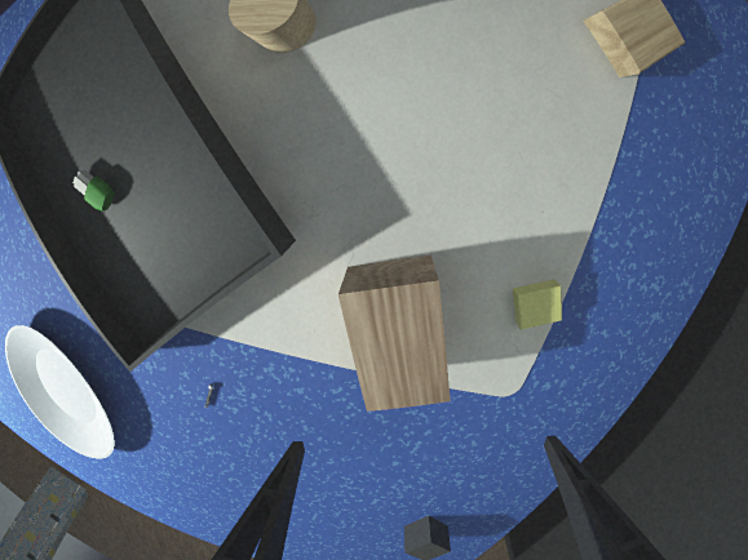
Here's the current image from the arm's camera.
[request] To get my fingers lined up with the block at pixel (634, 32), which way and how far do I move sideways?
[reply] Right by 0.117 meters
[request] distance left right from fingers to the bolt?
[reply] Left by 0.153 meters
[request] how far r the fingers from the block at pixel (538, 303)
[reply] Around 0.124 meters
